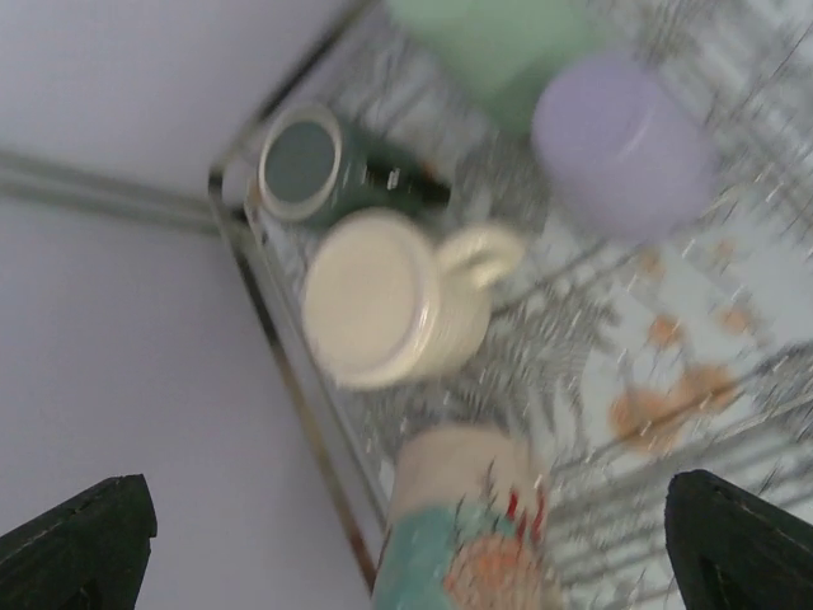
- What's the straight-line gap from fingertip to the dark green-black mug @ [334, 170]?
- Around 274 mm, I'd say.
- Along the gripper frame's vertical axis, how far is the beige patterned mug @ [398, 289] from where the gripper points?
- It's 53 mm down in the gripper's frame.
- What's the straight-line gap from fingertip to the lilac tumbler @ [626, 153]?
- Around 191 mm, I'd say.
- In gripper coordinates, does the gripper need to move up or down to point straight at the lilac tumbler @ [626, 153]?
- Shift up.
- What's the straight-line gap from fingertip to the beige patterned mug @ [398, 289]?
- Around 221 mm, I'd say.
